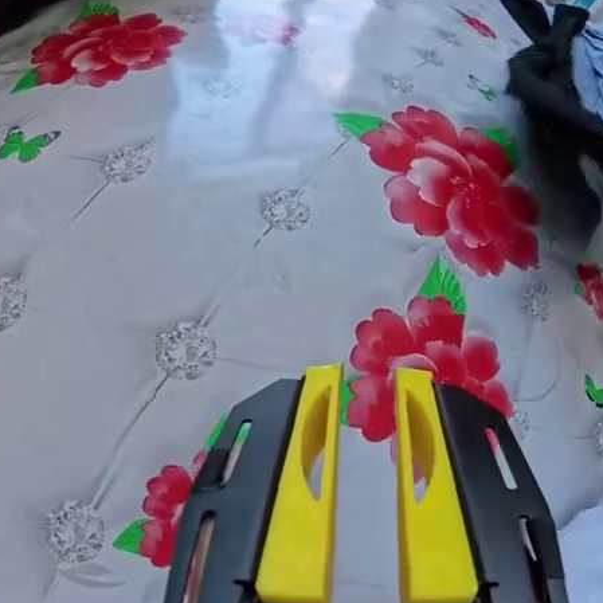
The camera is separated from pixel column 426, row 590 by 5.1 cm.
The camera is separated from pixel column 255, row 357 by 24.9 cm.
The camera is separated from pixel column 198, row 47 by 36.9 cm.
